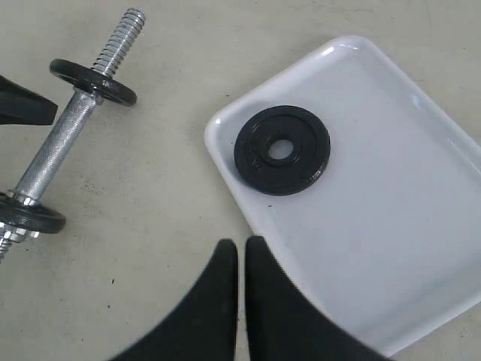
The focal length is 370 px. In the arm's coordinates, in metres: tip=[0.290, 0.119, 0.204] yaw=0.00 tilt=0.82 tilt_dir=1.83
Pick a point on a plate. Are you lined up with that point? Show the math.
Plate: at (310, 162)
Spot straight below the gripper: (300, 306)
Offset right in the picture ≈ 0.017 m
Offset up in the picture ≈ 0.122 m
Picture right, in the arm's axes = (cos(yaw), sin(yaw)) = (cos(0.00), sin(0.00)) = (1.000, 0.000)
Picture up, in the arm's axes = (-sin(yaw), cos(yaw)) = (0.000, 1.000)
Move = offset right × picture right + offset up × picture up = 0.017 × (1.000, 0.000) + 0.122 × (0.000, 1.000) = (0.017, 0.122) m
Target = tip + move = (0.290, 0.119) + (0.017, 0.122) = (0.307, 0.241) m
Distance to move = √(0.017² + 0.122²) = 0.123 m
Lined up (within 0.02 m)? 0.123 ≥ 0.02, so no
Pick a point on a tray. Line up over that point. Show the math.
Tray: at (391, 226)
Spot straight below the gripper: (300, 306)
Offset right in the picture ≈ 0.078 m
Offset up in the picture ≈ 0.062 m
Picture right, in the arm's axes = (cos(yaw), sin(yaw)) = (cos(0.00), sin(0.00)) = (1.000, 0.000)
Picture up, in the arm's axes = (-sin(yaw), cos(yaw)) = (0.000, 1.000)
Move = offset right × picture right + offset up × picture up = 0.078 × (1.000, 0.000) + 0.062 × (0.000, 1.000) = (0.078, 0.062) m
Target = tip + move = (0.290, 0.119) + (0.078, 0.062) = (0.368, 0.181) m
Distance to move = √(0.078² + 0.062²) = 0.100 m
Lined up before the move (within 0.02 m)? 0.100 ≥ 0.02, so no
